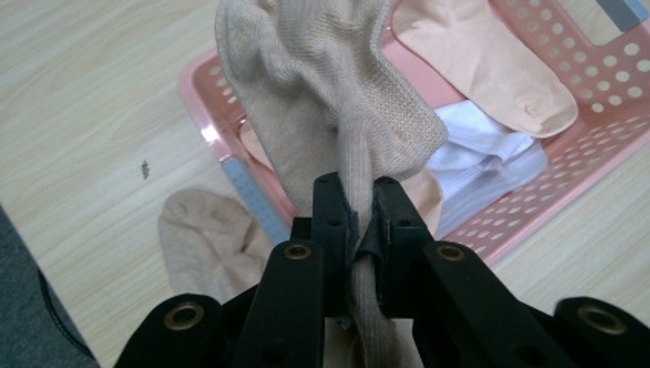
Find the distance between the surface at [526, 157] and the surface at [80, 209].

15.0 inches.

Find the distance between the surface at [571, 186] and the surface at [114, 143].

13.8 inches.

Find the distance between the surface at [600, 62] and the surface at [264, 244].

12.3 inches.

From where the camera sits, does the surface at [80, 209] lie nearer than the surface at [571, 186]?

No.

